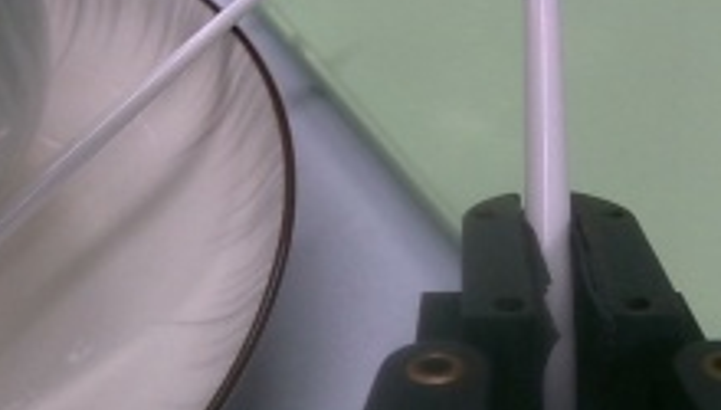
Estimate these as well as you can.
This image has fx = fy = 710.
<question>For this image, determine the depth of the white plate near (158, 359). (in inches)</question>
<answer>6.2 inches.</answer>
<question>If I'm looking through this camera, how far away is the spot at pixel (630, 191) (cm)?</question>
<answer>18.9 centimeters.</answer>
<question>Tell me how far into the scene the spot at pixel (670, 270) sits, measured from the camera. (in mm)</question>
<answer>176 millimeters.</answer>
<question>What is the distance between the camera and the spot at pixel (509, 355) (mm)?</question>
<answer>73 millimeters.</answer>
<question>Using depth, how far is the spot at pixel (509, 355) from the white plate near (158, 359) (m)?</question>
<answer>0.103 meters.</answer>
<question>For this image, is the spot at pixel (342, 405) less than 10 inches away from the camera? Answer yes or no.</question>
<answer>Yes.</answer>
